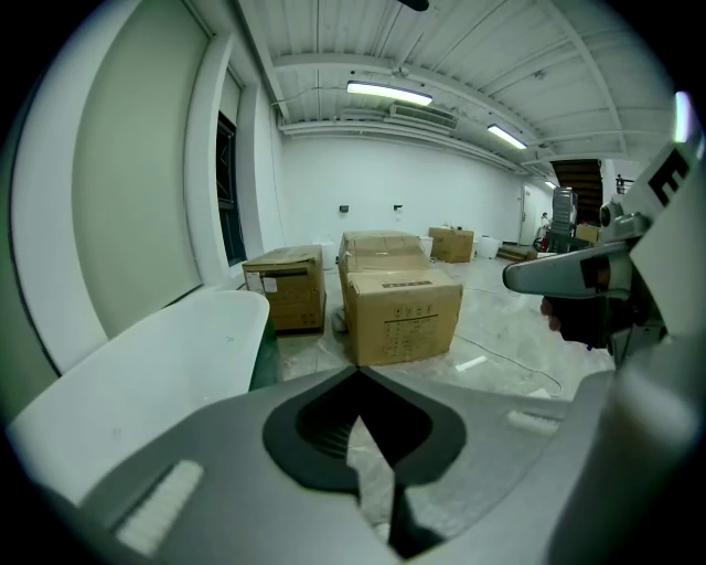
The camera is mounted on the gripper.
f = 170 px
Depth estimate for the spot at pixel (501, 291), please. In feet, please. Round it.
5 feet
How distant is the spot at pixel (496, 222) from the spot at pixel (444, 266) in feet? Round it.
9 feet
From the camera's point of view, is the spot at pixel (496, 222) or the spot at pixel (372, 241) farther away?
the spot at pixel (496, 222)
